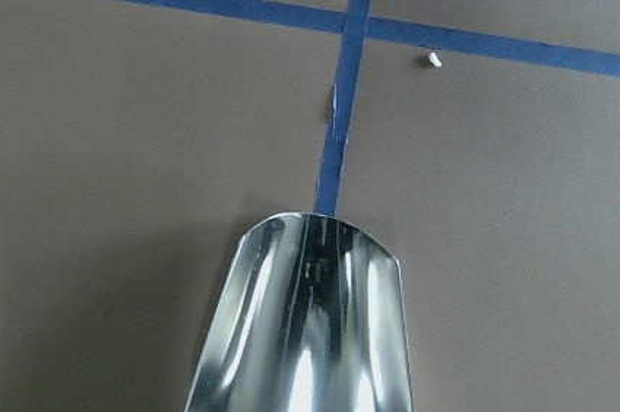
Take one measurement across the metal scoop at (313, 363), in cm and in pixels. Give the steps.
Physical size: about 9.2 cm
Edges: (198, 363), (408, 363)
Size in pixels = 408 - 198 = 210 px
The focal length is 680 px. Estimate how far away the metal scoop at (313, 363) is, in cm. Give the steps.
Distance = focal length * physical size / size in pixels = 680 * 9.2 / 210 = 29.8 cm
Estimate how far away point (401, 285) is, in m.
0.310
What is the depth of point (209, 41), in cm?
31.3
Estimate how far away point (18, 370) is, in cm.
31.7
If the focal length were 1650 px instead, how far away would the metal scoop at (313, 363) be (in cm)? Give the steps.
Distance = focal length * physical size / size in pixels = 1650 * 9.2 / 210 = 72.3 cm
